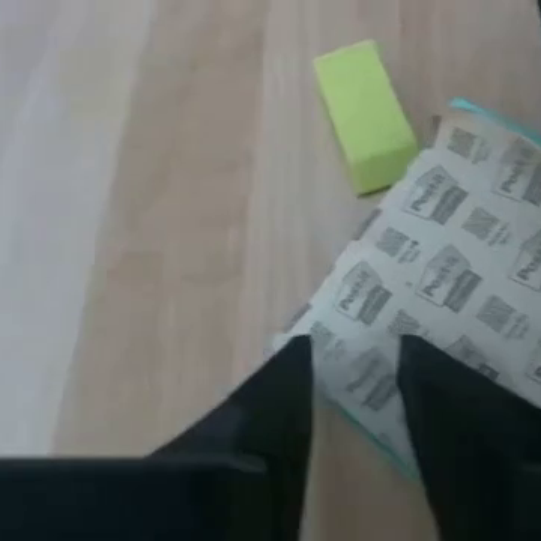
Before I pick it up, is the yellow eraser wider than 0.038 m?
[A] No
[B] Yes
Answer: A
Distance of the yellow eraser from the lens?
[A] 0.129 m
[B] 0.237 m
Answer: A
